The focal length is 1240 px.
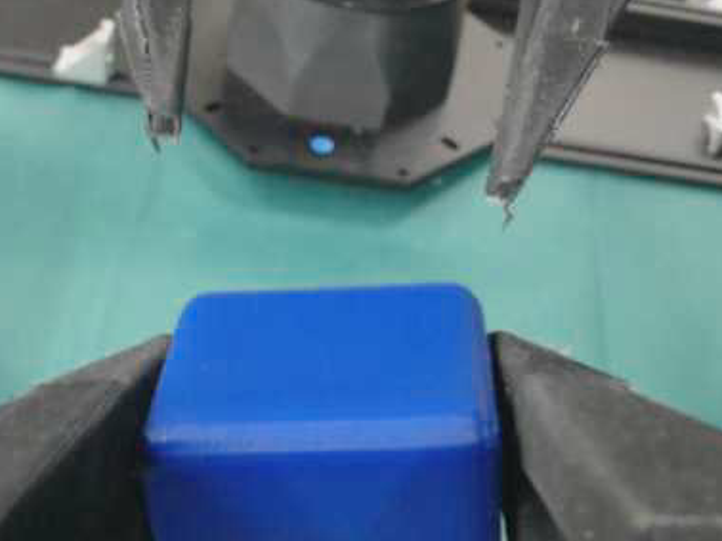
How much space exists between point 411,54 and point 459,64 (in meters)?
0.066

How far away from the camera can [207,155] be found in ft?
2.062

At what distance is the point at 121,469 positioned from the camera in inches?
4.77

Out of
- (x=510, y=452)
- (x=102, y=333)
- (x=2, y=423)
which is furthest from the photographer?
(x=102, y=333)

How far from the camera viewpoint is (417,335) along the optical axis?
0.464 feet

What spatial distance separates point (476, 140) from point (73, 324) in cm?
22.8

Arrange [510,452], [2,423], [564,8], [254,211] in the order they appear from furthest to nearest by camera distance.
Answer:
1. [254,211]
2. [564,8]
3. [510,452]
4. [2,423]

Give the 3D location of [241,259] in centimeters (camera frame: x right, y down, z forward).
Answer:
(-5.6, -0.5, 58.7)

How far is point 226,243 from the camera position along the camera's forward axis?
0.591 meters

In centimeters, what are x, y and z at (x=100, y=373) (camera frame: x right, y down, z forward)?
(-2.8, 1.1, 13.2)

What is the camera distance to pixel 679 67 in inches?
28.99

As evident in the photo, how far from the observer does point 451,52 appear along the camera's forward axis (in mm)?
632

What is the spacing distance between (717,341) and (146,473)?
510mm

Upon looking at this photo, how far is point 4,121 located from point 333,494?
1.739 feet

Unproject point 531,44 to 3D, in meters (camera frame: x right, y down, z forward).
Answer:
(0.034, -0.045, 0.249)

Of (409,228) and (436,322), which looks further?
(409,228)

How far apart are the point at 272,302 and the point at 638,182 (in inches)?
21.20

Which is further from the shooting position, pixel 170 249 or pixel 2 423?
pixel 170 249

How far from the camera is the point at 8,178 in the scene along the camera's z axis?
0.594m

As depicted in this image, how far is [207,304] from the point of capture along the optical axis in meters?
0.150

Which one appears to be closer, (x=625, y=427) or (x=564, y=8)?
(x=625, y=427)

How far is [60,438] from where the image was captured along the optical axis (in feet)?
0.356
